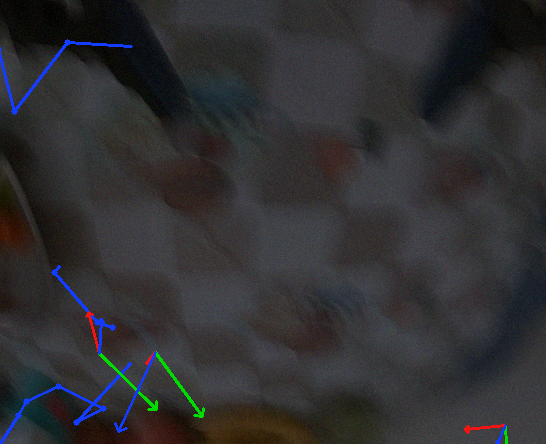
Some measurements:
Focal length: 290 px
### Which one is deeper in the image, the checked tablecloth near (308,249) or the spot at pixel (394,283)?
The spot at pixel (394,283) sits farther back.

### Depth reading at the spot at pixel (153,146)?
That's 0.18 meters.

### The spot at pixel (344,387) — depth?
The camera is 0.35 meters from the spot at pixel (344,387).

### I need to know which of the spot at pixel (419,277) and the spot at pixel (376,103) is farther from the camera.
My answer is the spot at pixel (419,277).

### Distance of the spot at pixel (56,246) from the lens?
Looks like 0.20 meters.

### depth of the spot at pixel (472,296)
The depth is 0.32 meters.

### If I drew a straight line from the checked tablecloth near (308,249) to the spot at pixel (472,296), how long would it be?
~0.26 meters

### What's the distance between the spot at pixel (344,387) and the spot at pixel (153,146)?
0.37 meters or so.

